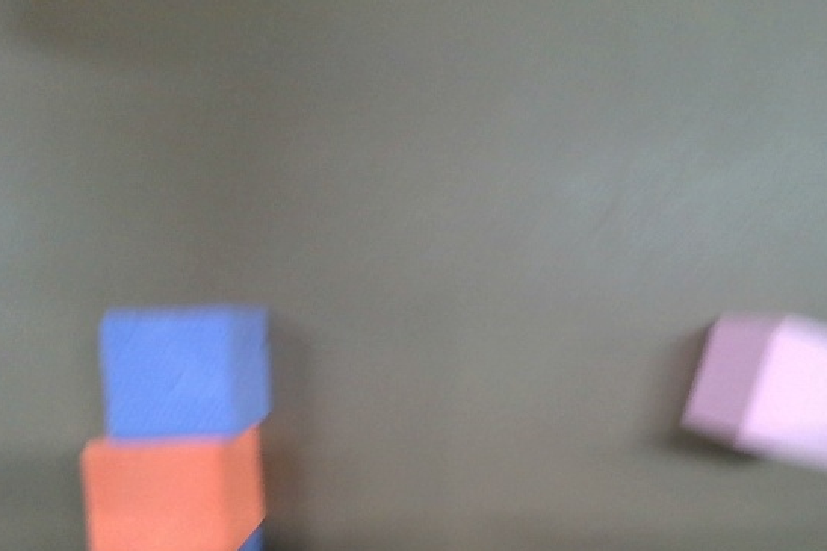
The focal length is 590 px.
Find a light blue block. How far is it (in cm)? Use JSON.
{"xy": [186, 373], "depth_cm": 25.8}
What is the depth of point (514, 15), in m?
0.31
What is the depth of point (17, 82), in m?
0.30
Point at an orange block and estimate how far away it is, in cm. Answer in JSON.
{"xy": [179, 503], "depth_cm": 26.2}
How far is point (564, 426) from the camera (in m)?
0.33
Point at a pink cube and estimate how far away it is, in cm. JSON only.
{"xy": [791, 388], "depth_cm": 27.2}
